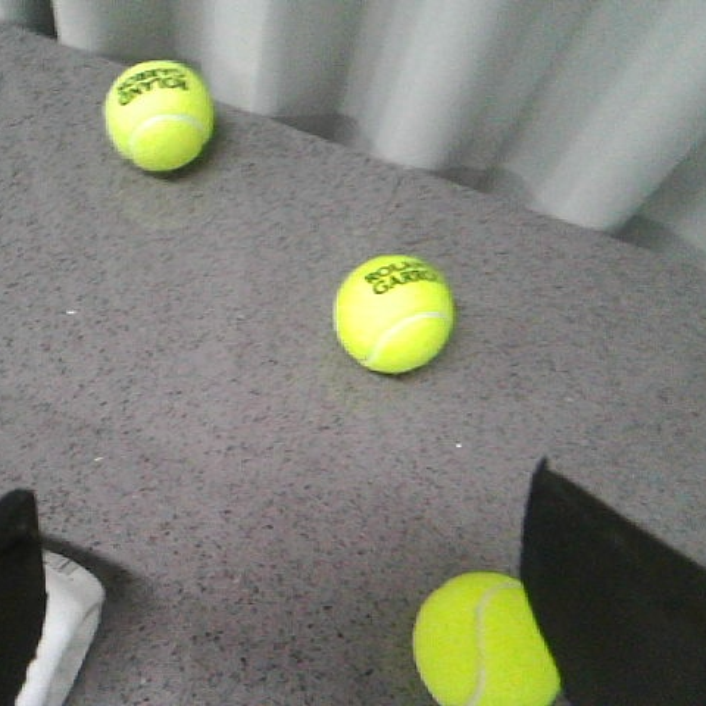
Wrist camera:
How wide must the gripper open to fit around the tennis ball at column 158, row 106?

About 6.8 centimetres.

